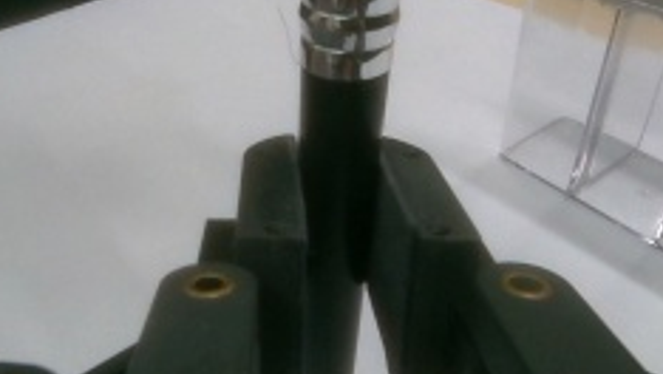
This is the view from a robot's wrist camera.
Question: Report the depth value at point (429, 245).
[1] 7.3 centimetres
[2] 3.9 centimetres
Answer: [1] 7.3 centimetres

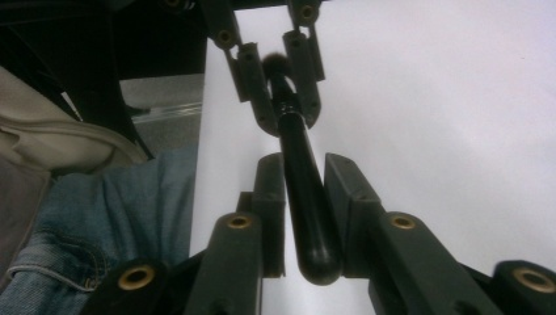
Question: Report the depth value at point (50, 146).
[1] 65.0 centimetres
[2] 32.4 centimetres
Answer: [2] 32.4 centimetres

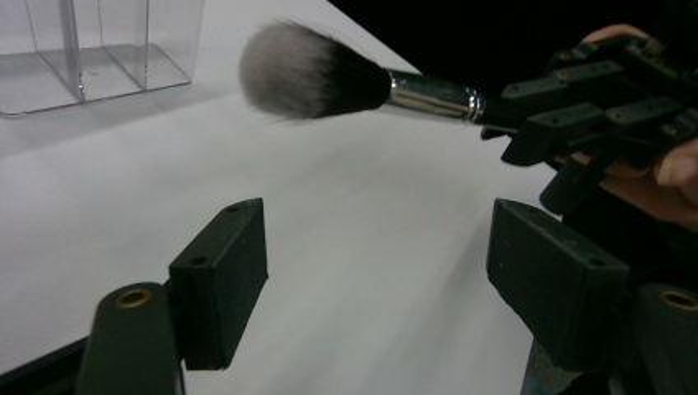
Question: Report the depth value at point (639, 293).
[1] 26.9 centimetres
[2] 13.1 centimetres
[3] 6.4 centimetres
[4] 55.3 centimetres
Answer: [3] 6.4 centimetres

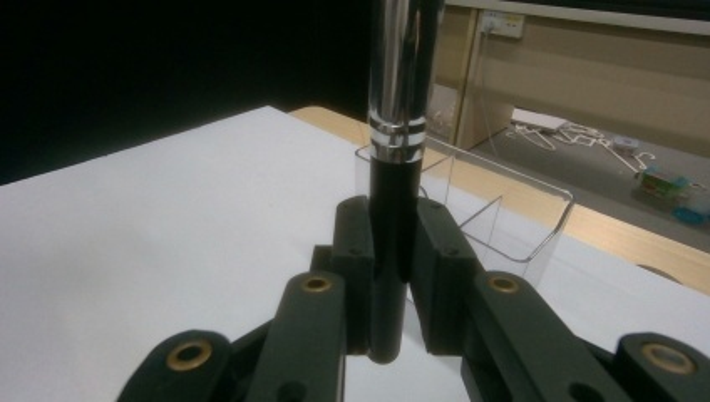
Question: Report the depth value at point (308, 156).
[1] 45.6 centimetres
[2] 144.6 centimetres
[3] 81.2 centimetres
[4] 25.6 centimetres
Answer: [1] 45.6 centimetres

